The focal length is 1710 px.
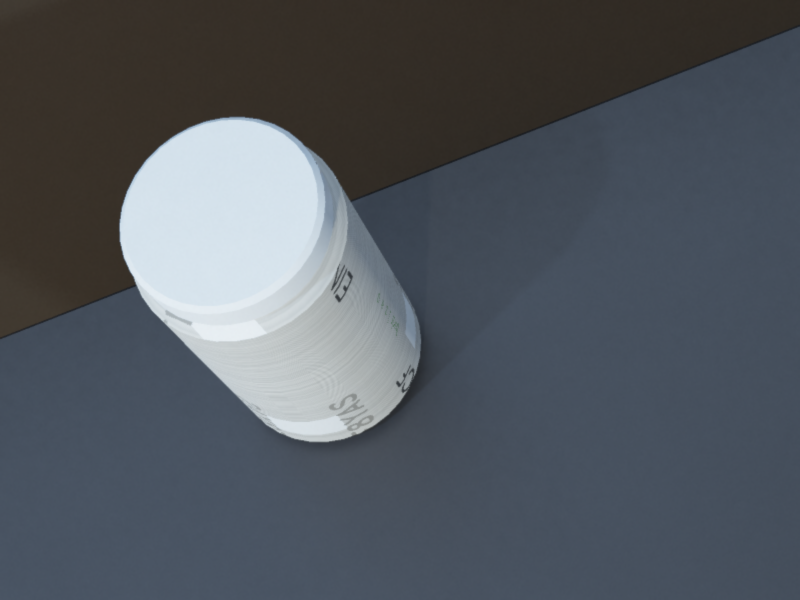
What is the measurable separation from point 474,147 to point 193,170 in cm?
82.6

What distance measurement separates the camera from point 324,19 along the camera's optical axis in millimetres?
1172

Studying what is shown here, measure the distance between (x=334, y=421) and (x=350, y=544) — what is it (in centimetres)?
5.0

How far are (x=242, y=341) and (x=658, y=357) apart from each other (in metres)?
0.183

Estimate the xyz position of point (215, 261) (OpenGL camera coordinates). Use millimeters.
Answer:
(-61, 13, -567)

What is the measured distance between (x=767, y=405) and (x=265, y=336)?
0.205 meters

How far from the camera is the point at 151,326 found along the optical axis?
72.9 centimetres

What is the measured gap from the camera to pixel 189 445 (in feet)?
2.314

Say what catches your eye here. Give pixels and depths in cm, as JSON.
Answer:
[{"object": "jar", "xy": [271, 278], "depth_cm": 56.0}]

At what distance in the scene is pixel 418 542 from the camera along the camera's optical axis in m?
0.668

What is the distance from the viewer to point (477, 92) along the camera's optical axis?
131.8 centimetres

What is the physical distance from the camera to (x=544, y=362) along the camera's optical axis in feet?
2.244

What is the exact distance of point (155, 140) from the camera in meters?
1.241

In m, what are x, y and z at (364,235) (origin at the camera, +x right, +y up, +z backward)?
(-0.013, 0.023, -0.611)

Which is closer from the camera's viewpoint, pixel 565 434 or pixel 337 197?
pixel 337 197

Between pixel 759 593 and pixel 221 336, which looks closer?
pixel 221 336

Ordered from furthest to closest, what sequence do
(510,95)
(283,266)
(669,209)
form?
(510,95) > (669,209) > (283,266)

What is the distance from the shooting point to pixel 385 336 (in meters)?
0.643
